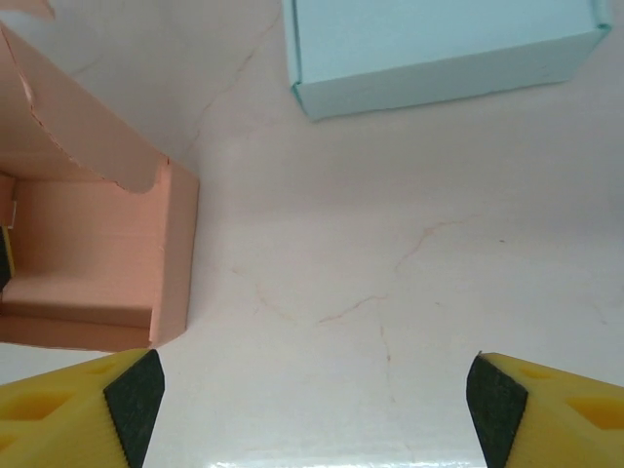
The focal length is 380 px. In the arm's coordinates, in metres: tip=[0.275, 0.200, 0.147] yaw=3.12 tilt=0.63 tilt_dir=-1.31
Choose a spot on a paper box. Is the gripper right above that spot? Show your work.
Paper box: at (102, 233)
Where the gripper would land: (360, 322)
Error right in the image ≈ -0.179 m
Error up in the image ≈ 0.058 m
Image right, in the arm's axes = (cos(yaw), sin(yaw)) = (cos(3.12), sin(3.12)) = (-1.000, 0.022)
Image up, in the arm's axes = (-sin(yaw), cos(yaw)) = (-0.022, -1.000)
Move = error right × image right + error up × image up = -0.179 × (-1.000, 0.022) + 0.058 × (-0.022, -1.000) = (0.178, -0.062) m
Target = tip + move = (0.275, 0.200) + (0.178, -0.062) = (0.453, 0.138) m
Distance to move = √(0.178² + (-0.062)²) = 0.188 m
Lined up (within 0.02 m)? 0.188 ≥ 0.02, so no
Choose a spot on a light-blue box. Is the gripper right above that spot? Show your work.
Light-blue box: at (363, 56)
Where the gripper would land: (360, 322)
Error right in the image ≈ 0.007 m
Error up in the image ≈ 0.138 m
Image right, in the arm's axes = (cos(yaw), sin(yaw)) = (cos(3.12), sin(3.12)) = (-1.000, 0.022)
Image up, in the arm's axes = (-sin(yaw), cos(yaw)) = (-0.022, -1.000)
Move = error right × image right + error up × image up = 0.007 × (-1.000, 0.022) + 0.138 × (-0.022, -1.000) = (-0.010, -0.138) m
Target = tip + move = (0.275, 0.200) + (-0.010, -0.138) = (0.265, 0.062) m
Distance to move = √((-0.010)² + (-0.138)²) = 0.138 m
Lined up (within 0.02 m)? 0.138 ≥ 0.02, so no
